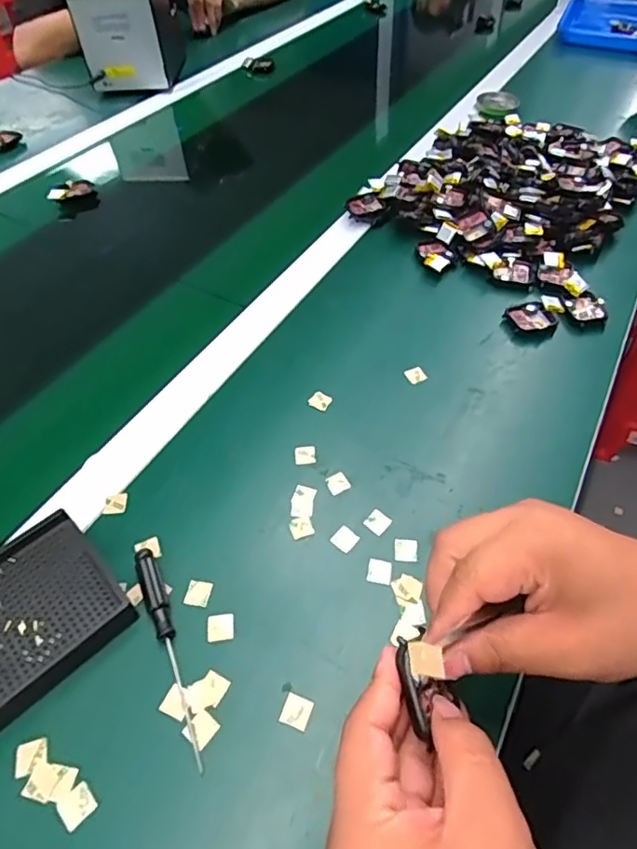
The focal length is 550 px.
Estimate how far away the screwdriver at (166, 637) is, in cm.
33.8
